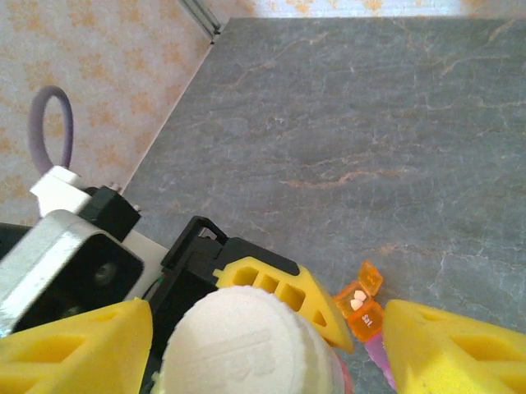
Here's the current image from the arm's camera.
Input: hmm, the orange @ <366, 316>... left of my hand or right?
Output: Right.
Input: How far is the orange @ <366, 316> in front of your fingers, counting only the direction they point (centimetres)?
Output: Roughly 18.4 centimetres.
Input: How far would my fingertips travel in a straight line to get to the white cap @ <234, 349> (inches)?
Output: Roughly 0.7 inches.
